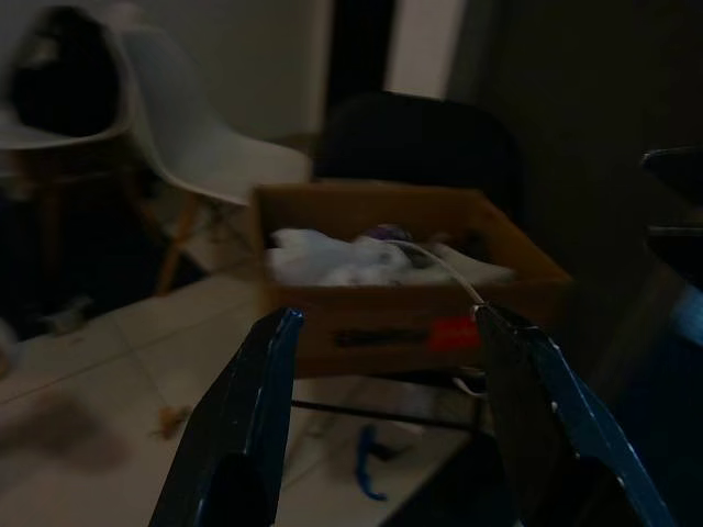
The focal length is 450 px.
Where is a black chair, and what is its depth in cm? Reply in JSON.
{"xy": [412, 137], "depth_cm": 90.3}
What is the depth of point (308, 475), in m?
0.871
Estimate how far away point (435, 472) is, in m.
0.895
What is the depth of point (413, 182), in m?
0.909
